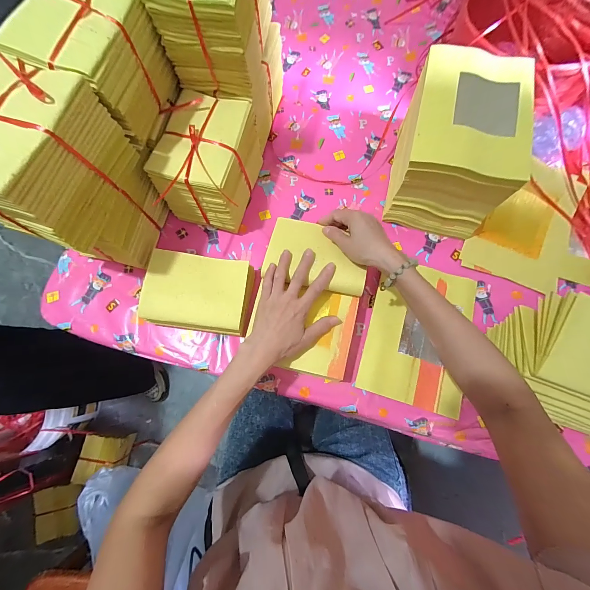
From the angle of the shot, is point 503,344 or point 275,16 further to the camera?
point 275,16

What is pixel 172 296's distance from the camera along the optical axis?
1.449ft

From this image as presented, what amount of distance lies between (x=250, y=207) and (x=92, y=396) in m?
0.915

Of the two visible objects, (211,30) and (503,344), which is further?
(503,344)

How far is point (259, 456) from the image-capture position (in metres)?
0.560

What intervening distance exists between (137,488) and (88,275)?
1.221ft

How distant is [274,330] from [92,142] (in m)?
0.317

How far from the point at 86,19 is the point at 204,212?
0.248 metres

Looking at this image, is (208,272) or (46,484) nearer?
(208,272)

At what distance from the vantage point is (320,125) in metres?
0.592

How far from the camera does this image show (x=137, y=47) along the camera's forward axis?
1.195 feet

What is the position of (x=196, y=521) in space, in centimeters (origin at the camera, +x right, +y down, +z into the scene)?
(-23.1, 53.0, 66.7)

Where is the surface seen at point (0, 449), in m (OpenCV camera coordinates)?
(-0.931, 0.489, 0.899)

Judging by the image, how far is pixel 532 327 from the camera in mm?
395

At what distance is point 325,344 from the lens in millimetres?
428

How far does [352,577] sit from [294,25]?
0.956 meters

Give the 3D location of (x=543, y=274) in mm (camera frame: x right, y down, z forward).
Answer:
(437, -36, 500)

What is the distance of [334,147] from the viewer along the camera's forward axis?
57.9cm

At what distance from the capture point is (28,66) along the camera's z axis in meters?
0.309

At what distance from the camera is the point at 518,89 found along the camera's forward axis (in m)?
0.419

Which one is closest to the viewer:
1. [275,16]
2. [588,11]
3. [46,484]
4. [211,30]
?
[211,30]

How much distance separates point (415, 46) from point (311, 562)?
0.919 metres

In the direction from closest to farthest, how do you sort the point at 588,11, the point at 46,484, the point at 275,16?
the point at 588,11, the point at 275,16, the point at 46,484
